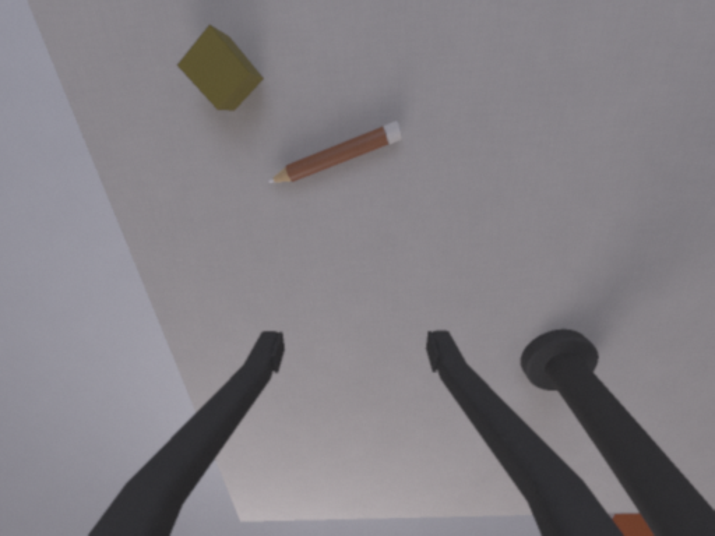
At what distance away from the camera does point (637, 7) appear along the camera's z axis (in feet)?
0.859

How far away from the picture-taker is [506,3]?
0.858 feet

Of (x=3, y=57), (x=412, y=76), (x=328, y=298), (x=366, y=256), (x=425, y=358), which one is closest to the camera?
(x=412, y=76)

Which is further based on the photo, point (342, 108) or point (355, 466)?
point (355, 466)

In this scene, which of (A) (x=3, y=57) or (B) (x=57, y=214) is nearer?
(A) (x=3, y=57)

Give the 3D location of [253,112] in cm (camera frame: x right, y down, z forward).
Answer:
(-9.9, -14.8, 29.9)

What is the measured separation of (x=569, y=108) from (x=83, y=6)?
17.21 inches

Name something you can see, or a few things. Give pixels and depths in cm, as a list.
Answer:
- cube [219,70]: 25.0 cm
- marker [340,152]: 29.8 cm

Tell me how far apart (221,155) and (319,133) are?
102 mm

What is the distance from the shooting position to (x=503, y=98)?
292 mm

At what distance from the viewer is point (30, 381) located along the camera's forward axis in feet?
4.651

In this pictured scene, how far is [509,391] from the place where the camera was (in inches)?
17.71

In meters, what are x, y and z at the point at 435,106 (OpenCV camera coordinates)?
(0.073, -0.151, 0.295)

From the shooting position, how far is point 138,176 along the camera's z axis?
12.86 inches

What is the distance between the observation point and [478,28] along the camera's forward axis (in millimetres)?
269

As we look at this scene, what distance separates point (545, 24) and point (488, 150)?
4.13 inches

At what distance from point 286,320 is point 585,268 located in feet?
1.191

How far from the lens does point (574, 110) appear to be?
0.295 meters
